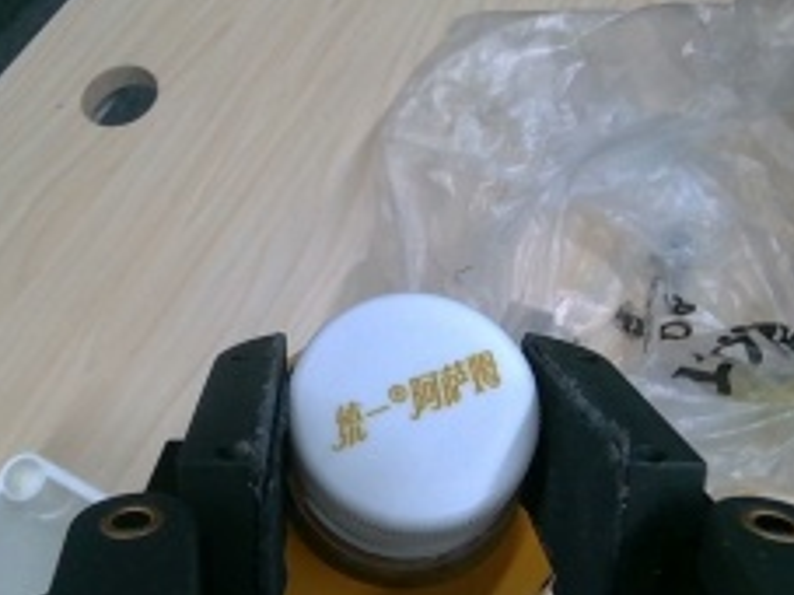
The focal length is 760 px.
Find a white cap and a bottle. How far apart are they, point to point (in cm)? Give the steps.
White cap: at (414, 383), depth ~ 9.1 cm
Bottle: at (417, 568), depth ~ 9.3 cm
Offset across the image ~ 2.3 cm
Depth offset = 9.3 - 9.1 = 0.2 cm
Straight-line distance = sqrt(offset across the image**2 + depth offset**2) = sqrt(2.3**2 + 0.2**2) = 2.3 cm
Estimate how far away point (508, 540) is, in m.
0.097
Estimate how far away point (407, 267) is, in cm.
35.6
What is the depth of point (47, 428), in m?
0.391
